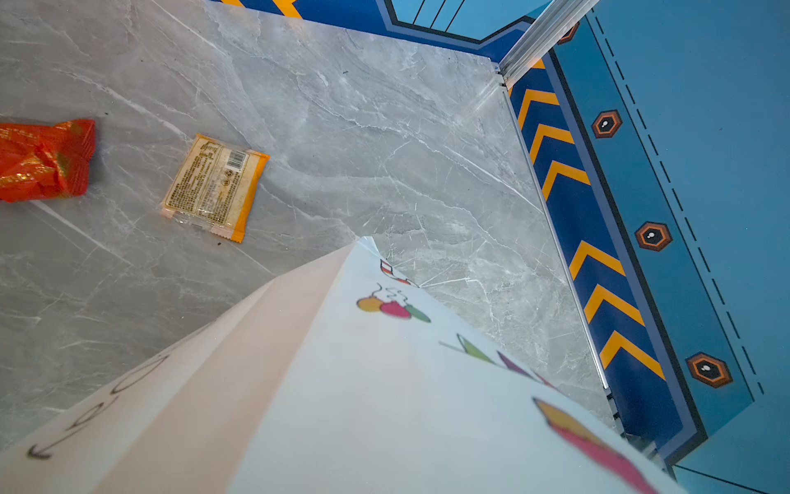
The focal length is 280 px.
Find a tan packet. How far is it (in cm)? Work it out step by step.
Location: (210, 198)
Endpoints: (201, 225), (227, 143)
Span in pixels = √((227 - 201)² + (225 - 143)²) = 86 px
Physical span ≈ 9.1 cm
Depth = focal length × physical span / span in pixels = 280 × 9.1 / 86 = 29.6 cm
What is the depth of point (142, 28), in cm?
32.3
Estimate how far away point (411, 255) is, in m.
0.386
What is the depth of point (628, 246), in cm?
48.3
